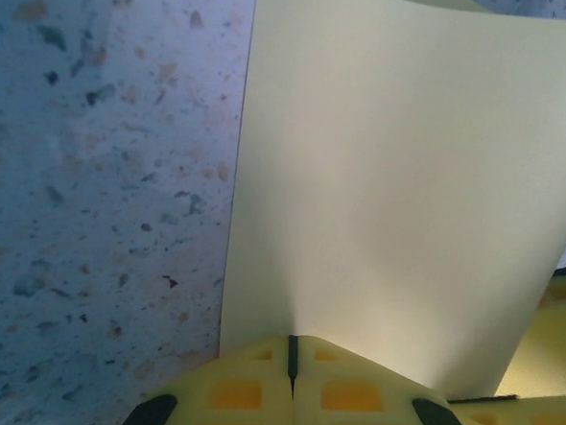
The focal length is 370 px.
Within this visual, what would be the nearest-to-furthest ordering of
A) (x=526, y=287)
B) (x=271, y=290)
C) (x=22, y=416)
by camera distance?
1. (x=22, y=416)
2. (x=271, y=290)
3. (x=526, y=287)

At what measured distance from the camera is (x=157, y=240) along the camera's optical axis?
0.064 metres

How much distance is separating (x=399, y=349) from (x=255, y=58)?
9.2 centimetres

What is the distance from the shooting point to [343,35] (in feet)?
0.232

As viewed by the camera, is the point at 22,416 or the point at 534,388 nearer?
the point at 22,416

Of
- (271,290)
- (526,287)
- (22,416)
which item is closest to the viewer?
(22,416)

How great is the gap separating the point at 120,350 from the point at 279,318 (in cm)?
3.5

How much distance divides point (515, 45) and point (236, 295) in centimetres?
8.9

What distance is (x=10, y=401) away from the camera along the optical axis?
0.059 meters

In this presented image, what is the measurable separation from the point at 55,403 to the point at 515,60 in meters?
0.123

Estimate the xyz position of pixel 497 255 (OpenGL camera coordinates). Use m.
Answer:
(0.065, -0.013, -0.112)

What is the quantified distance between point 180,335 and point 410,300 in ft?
0.214

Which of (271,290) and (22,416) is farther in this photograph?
(271,290)

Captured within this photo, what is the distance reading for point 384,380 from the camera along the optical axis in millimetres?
67

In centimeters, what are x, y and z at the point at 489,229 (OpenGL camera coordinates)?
(6.0, -0.5, -10.7)

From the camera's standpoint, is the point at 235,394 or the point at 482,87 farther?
the point at 482,87

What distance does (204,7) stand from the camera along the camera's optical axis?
0.056 meters

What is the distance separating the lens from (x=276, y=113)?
69 mm

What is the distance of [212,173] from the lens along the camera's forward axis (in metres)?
0.066

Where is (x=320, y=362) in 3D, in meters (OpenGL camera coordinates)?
(0.008, -0.030, -0.075)

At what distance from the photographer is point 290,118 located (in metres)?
0.071

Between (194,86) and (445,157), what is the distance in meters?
0.065

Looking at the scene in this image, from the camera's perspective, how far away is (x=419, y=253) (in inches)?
3.98
